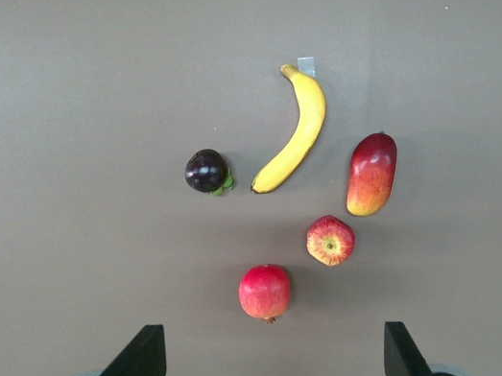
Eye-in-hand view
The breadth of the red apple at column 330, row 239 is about 3 in.
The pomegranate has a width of 3 in.
